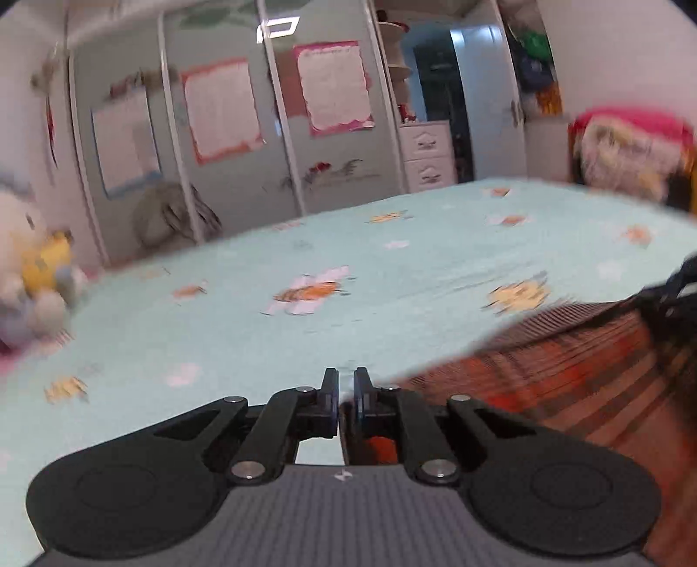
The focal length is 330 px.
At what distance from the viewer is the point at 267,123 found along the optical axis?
1.708 meters

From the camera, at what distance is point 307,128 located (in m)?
1.773

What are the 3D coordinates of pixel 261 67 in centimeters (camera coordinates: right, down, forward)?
(-49.6, -138.2, 155.6)

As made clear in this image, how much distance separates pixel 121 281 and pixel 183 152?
3.702 feet

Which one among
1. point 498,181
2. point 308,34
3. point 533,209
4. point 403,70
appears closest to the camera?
point 533,209

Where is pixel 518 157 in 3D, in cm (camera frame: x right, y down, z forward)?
(137.3, -108.6, 210.2)

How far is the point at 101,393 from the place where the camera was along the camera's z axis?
1.188ft

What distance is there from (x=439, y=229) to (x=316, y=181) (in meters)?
1.365

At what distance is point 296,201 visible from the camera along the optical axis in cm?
193.5

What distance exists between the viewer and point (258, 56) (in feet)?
4.994

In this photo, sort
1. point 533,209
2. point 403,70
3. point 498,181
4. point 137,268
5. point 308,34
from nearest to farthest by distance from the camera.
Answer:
1. point 533,209
2. point 137,268
3. point 498,181
4. point 308,34
5. point 403,70

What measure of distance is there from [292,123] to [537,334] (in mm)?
1879

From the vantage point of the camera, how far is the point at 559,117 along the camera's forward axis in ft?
5.900

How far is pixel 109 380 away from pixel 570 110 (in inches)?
111.72

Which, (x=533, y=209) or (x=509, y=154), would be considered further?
(x=509, y=154)

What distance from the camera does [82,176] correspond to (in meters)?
1.462

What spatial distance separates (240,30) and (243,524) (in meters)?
2.250

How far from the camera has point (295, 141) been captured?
179.1cm

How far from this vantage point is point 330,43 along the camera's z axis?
1.577m

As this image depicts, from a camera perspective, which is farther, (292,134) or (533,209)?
(292,134)

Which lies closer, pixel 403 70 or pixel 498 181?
pixel 498 181

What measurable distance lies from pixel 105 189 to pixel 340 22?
183.0cm

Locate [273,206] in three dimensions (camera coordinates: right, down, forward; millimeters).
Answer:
(-431, -551, 1917)
